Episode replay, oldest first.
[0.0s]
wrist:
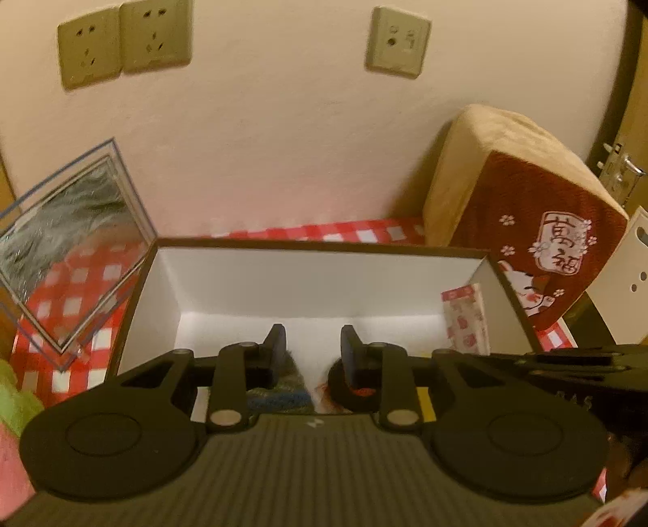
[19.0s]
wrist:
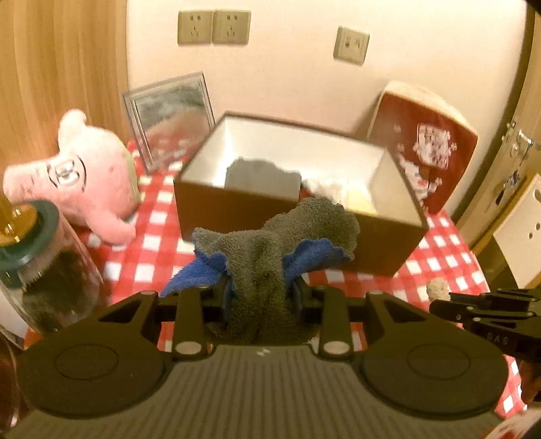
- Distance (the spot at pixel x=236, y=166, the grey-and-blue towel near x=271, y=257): 37.4 cm
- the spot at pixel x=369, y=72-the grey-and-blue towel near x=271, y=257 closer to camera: The grey-and-blue towel near x=271, y=257
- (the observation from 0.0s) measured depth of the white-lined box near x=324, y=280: 30.4 cm
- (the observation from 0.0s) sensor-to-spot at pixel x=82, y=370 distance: 25.1 cm
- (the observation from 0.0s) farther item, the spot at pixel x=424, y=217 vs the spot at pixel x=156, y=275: The spot at pixel x=424, y=217
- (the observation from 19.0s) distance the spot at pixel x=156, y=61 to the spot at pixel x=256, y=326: 64.4 cm
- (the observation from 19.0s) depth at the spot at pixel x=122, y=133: 55.7 cm
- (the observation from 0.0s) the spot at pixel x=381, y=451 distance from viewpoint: 5.0 cm
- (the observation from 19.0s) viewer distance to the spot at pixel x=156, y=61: 50.9 cm
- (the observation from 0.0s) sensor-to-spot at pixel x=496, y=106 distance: 40.8 cm
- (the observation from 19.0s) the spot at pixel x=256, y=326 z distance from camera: 12.5 cm
